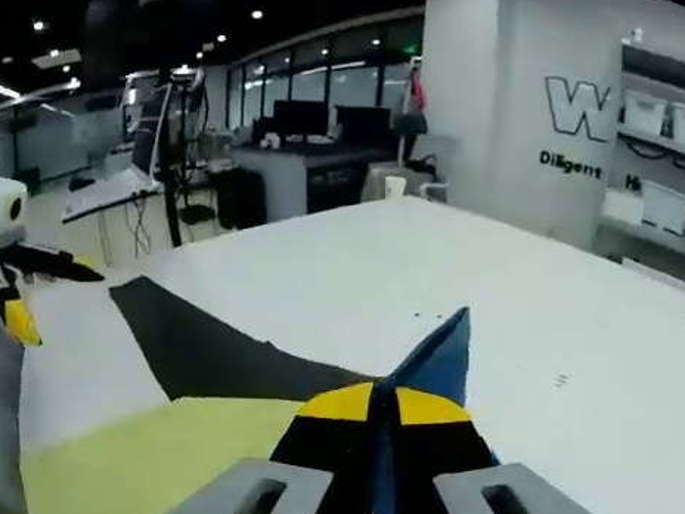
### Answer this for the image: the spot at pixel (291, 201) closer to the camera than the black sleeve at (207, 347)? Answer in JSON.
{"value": false}

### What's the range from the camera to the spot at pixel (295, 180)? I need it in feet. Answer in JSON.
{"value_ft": 7.5}

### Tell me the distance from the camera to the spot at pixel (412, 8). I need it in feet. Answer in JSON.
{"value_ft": 8.8}

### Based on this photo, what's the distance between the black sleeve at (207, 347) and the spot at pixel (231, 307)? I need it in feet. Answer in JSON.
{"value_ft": 0.3}

